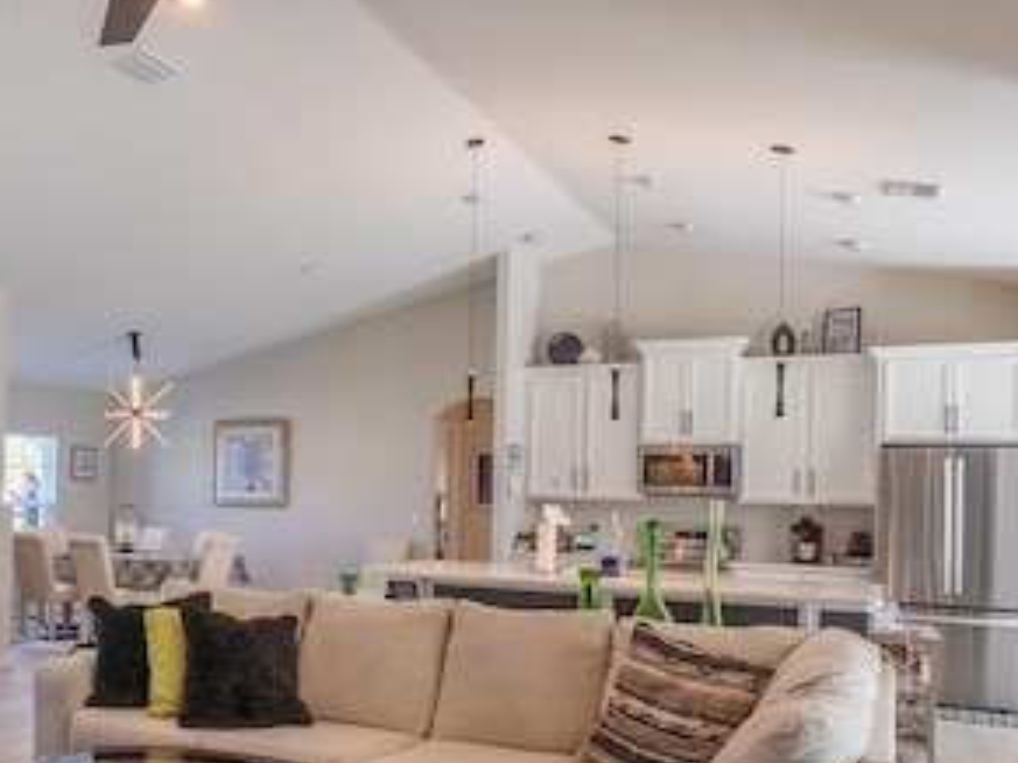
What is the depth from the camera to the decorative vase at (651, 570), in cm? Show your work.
Opposite edges: (660, 521), (651, 620)
Real size parallel to the image plane ≈ 37.1 cm
Size in the image = √((660 − 651)² + (620 − 521)²) = 99 px
Focal length ≈ 1060 px
Distance = focal length × real size ÷ size in the image = 1060 × 37.1 ÷ 99 = 397.2 cm
